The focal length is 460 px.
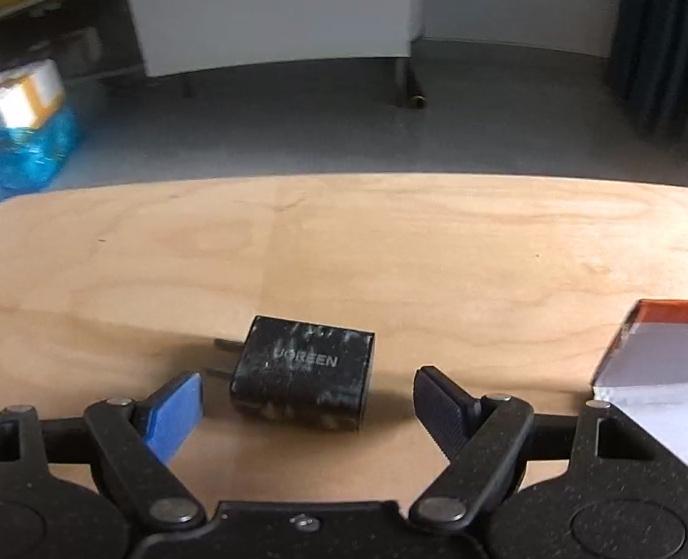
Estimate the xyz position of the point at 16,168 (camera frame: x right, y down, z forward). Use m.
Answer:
(-0.745, -0.253, 0.839)

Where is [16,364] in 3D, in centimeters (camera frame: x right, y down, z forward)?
(-14.8, 4.0, 16.9)

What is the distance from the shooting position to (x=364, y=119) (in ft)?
3.45

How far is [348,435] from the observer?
0.15 metres

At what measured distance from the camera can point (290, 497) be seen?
13.5 centimetres

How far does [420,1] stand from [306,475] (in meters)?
1.25

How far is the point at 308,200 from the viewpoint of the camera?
23.8 centimetres

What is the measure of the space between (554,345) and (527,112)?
108.7 centimetres

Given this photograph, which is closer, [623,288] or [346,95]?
[623,288]

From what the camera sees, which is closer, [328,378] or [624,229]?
[328,378]

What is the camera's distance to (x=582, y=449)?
0.07 metres

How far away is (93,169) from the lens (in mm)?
968

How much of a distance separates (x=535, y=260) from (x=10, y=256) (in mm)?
286

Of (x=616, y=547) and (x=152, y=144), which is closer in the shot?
(x=616, y=547)

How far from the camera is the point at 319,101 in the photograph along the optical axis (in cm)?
112.2

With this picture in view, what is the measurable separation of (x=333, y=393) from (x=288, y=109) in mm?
1073

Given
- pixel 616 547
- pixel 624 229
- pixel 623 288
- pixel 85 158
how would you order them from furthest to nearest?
pixel 85 158 > pixel 624 229 > pixel 623 288 > pixel 616 547

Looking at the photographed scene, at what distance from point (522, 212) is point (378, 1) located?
0.77m

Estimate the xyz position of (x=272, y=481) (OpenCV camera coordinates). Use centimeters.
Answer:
(-2.2, 6.6, 13.9)

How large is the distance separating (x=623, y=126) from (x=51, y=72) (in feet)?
4.97

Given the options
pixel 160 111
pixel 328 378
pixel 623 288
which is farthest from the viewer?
pixel 160 111

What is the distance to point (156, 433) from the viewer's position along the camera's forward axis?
90mm

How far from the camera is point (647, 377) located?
5.77 inches
